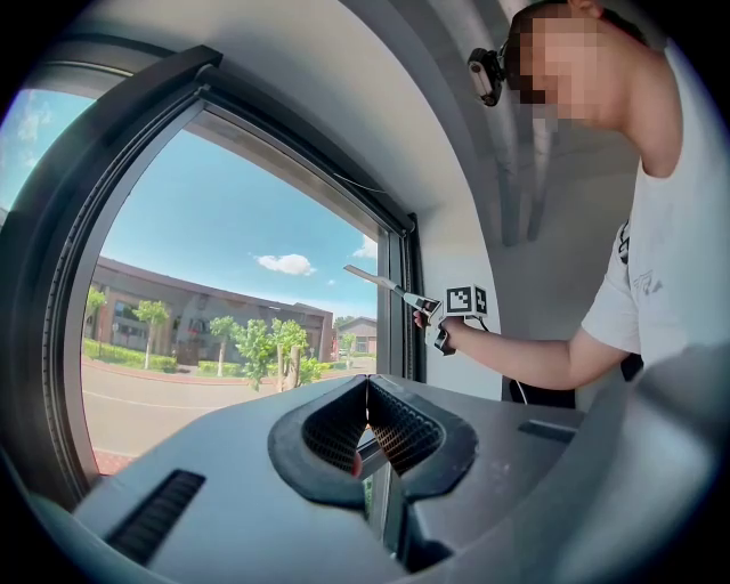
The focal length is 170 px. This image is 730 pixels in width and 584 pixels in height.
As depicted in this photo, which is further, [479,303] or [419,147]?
[419,147]

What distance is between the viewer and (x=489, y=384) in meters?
0.433

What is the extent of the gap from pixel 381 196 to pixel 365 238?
16.4 cm

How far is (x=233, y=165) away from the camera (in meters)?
0.292

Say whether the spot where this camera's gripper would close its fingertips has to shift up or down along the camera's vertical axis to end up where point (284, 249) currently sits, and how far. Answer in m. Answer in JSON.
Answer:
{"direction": "up", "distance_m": 0.156}

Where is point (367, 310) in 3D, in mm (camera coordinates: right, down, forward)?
(10, 71, 607)

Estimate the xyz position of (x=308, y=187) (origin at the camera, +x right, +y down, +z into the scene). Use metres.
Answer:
(-0.165, -0.302, 0.449)

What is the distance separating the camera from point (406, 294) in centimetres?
44.8

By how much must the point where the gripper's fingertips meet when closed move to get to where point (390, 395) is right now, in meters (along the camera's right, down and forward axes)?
(0.005, 0.001, -0.028)

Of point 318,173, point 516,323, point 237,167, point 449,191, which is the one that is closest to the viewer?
point 237,167

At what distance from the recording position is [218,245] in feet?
0.938

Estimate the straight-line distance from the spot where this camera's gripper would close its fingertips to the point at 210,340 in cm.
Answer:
34.9

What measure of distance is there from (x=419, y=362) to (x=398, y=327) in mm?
146

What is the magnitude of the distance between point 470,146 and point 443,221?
1.345 ft

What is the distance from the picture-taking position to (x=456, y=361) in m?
0.520

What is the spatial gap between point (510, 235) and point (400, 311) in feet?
4.429

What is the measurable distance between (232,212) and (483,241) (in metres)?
0.759

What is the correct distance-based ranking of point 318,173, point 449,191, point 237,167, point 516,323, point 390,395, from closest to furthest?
point 390,395
point 237,167
point 318,173
point 449,191
point 516,323

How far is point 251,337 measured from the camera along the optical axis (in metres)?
0.329

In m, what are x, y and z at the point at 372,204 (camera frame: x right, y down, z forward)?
(0.024, -0.283, 0.533)

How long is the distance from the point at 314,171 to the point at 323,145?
0.074 metres

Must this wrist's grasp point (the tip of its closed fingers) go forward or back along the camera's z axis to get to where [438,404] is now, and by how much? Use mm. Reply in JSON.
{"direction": "back", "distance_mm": 42}

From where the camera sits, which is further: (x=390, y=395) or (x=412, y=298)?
(x=412, y=298)

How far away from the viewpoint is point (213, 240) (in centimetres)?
27.9

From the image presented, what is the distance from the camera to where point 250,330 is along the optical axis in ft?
1.077

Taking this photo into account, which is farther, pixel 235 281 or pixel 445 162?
pixel 445 162

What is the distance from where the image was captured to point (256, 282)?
343 mm
